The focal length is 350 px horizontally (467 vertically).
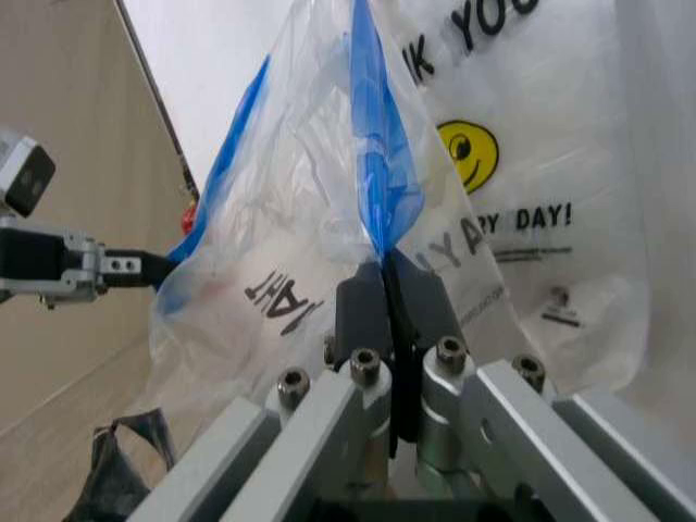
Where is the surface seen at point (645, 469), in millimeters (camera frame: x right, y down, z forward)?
(52, 27, 60)

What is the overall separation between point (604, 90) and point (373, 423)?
0.28 meters

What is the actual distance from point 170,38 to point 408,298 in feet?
2.78

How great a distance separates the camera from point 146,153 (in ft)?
7.01

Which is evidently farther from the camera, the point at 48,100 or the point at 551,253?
the point at 48,100

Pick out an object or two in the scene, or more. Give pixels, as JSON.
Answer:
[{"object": "garbage bag", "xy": [303, 228]}]

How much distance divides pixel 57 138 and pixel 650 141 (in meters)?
2.40

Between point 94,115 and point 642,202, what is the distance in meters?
2.42

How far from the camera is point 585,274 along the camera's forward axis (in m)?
0.30

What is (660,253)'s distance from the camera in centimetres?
30.1

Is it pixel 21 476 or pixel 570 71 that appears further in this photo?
pixel 21 476

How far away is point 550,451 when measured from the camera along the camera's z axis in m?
0.06

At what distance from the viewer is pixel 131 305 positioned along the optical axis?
210.4cm

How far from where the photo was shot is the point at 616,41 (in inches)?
9.63

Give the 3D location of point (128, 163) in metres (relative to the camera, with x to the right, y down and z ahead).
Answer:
(-1.276, -0.445, 2.077)

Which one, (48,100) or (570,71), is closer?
(570,71)

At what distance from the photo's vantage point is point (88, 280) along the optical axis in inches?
10.72

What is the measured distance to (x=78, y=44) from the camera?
1902 mm
